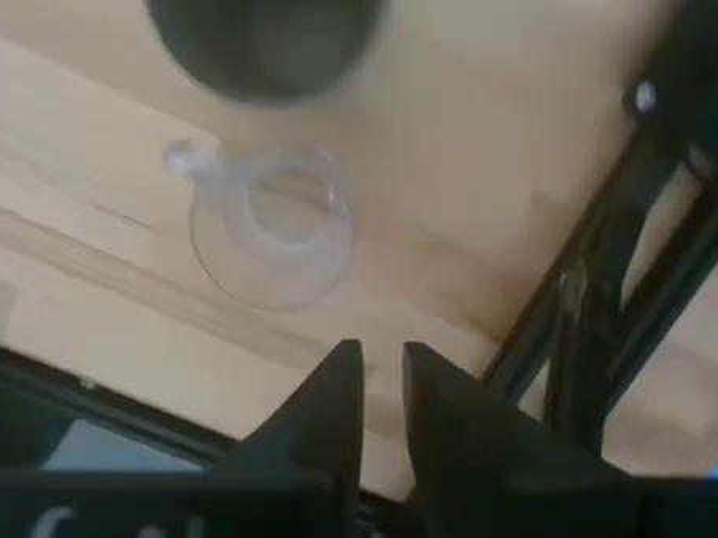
Operator: Can you tell if point (x=148, y=99) is more than 70 centimetres away from the camera? Return JSON.
Robot: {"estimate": false}
Operator: Can you tell how far point (x=529, y=365) is from the camera? (Unit: centimetres) Return JSON.
Robot: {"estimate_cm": 31}
Operator: Is point (x=707, y=107) out past 40 centimetres from the camera? Return JSON.
Robot: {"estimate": false}
Operator: Point (x=148, y=99) from point (x=383, y=411), distance? (Unit: centimetres) Return JSON.
Robot: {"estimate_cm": 24}
Operator: Using depth, how far is point (x=529, y=365) from point (x=378, y=284)? (Unit: centimetres) Return JSON.
Robot: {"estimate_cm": 10}
Operator: Point (x=70, y=222) from point (x=707, y=107), distance? (Unit: centimetres) Return JSON.
Robot: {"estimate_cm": 36}
